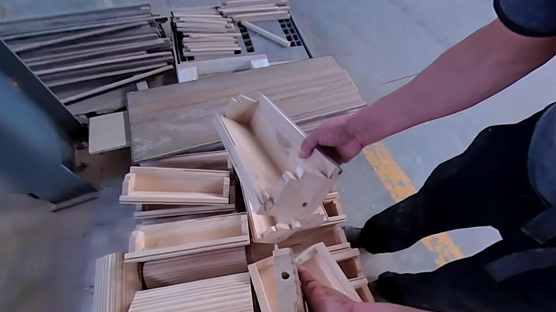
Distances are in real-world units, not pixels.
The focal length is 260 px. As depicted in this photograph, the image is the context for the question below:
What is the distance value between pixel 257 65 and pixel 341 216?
84.0 centimetres

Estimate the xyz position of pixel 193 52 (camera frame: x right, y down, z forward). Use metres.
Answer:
(-0.449, -0.552, 1.364)

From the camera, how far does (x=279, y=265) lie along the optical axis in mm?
299

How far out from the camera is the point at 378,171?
1.320 meters

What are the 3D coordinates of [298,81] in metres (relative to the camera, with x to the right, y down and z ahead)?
(0.101, -0.373, 1.279)

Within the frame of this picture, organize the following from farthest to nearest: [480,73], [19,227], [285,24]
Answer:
[285,24] → [19,227] → [480,73]

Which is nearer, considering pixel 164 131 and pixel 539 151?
pixel 539 151

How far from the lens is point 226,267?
34.38 inches

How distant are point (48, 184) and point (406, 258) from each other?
4.931 feet

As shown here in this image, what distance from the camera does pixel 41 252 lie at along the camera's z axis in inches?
39.32

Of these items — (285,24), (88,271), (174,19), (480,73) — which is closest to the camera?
(480,73)

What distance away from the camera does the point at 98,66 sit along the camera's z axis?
124.5 centimetres

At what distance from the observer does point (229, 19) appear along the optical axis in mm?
1533

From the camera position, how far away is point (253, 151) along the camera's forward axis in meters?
0.547

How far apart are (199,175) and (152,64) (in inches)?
27.31

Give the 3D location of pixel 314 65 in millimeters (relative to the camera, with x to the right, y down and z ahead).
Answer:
(190, -468, 1334)

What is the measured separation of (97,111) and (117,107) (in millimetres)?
88

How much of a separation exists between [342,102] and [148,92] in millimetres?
877

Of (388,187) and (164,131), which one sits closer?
(164,131)

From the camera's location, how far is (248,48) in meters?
1.507

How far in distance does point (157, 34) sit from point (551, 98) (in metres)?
1.860

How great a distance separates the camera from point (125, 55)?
4.192ft

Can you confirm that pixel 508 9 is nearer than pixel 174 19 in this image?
Yes
